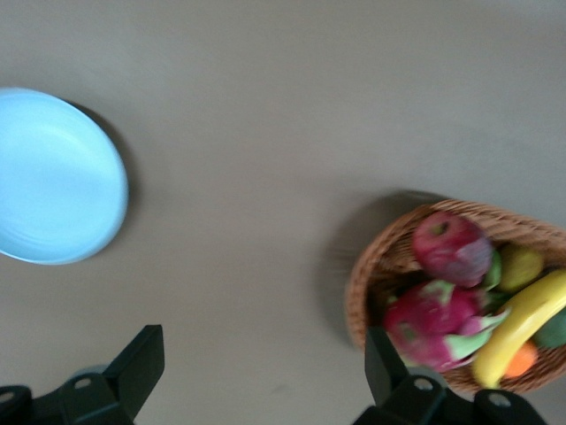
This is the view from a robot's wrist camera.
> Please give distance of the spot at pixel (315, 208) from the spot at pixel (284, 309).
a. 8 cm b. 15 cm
b.
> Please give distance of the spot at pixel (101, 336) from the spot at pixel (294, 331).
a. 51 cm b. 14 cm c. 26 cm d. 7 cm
c.
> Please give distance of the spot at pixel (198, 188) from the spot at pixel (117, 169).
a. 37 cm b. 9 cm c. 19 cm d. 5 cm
b.
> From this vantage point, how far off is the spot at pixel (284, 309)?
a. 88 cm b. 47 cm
b.
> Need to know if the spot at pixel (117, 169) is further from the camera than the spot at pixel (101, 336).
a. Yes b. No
b.
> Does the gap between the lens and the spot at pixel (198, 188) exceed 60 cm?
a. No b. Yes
a.
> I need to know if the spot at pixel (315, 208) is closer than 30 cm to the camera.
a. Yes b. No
b.
